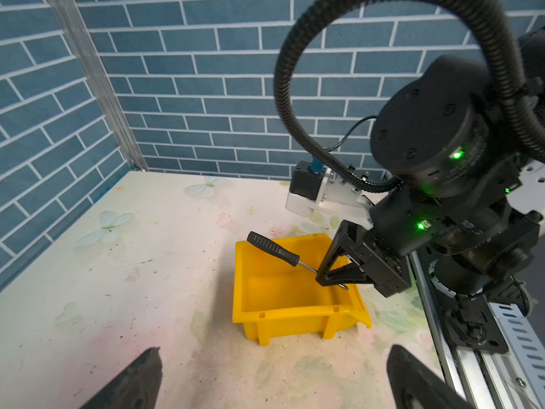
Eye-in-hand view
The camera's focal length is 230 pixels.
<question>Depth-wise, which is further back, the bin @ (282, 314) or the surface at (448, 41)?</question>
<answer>The surface at (448, 41)</answer>
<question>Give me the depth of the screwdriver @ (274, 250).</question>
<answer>11.6 inches</answer>
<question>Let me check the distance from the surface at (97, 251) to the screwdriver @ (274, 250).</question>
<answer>15.3 inches</answer>
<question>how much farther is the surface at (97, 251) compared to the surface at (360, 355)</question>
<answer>6.2 inches</answer>
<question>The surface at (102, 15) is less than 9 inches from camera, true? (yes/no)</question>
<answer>No</answer>
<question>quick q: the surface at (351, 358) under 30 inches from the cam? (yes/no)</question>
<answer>Yes</answer>
